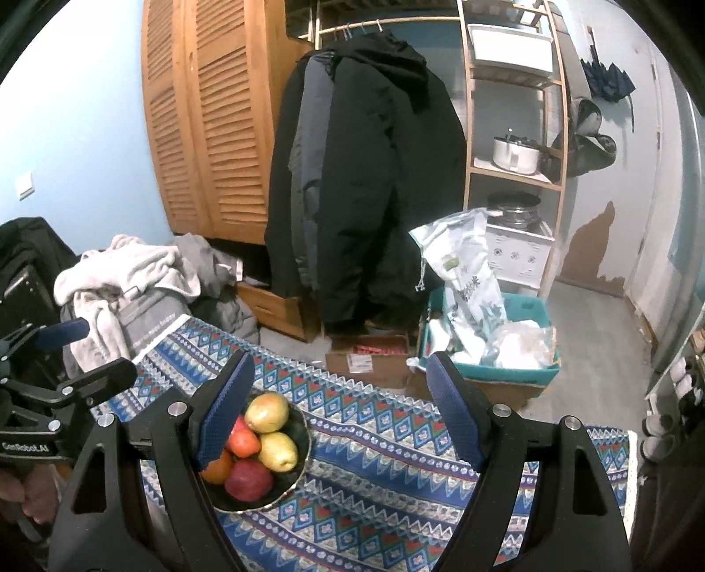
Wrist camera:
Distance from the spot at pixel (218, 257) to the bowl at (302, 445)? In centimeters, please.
Around 90.5 cm, point to point.

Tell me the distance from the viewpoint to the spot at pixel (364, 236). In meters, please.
I'd say 0.612 m.

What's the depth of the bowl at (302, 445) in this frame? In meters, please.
Roughly 0.369 m.

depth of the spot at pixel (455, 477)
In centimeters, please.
Approximately 32.3 cm.

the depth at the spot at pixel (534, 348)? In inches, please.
Approximately 20.1 in.

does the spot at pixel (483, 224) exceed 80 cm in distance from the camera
no

